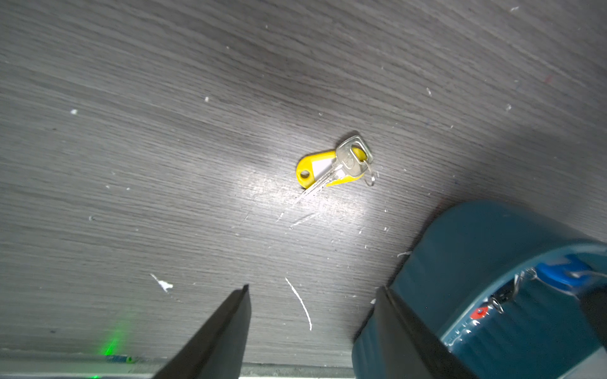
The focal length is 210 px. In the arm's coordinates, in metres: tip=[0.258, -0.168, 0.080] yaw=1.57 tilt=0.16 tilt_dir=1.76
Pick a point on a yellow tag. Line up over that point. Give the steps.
Yellow tag: pixel (315, 165)
Spot straight below the gripper: (292, 214)
Error right in the picture ≈ 0.015 m
Error up in the picture ≈ 0.037 m
Picture right, in the arm's axes = (cos(yaw), sin(yaw)) = (cos(1.57), sin(1.57)) = (0.001, 1.000)
Picture up, in the arm's axes = (-sin(yaw), cos(yaw)) = (-1.000, 0.001)
Move = error right × picture right + error up × picture up = 0.015 × (0.001, 1.000) + 0.037 × (-1.000, 0.001) = (-0.037, 0.015) m
Goal = tip + move = (0.258, -0.168) + (-0.037, 0.015) = (0.221, -0.153) m
Distance to move = √((-0.037)² + 0.015²) = 0.040 m
Lined up to begin with (within 0.02 m)? 0.040 ≥ 0.02, so no
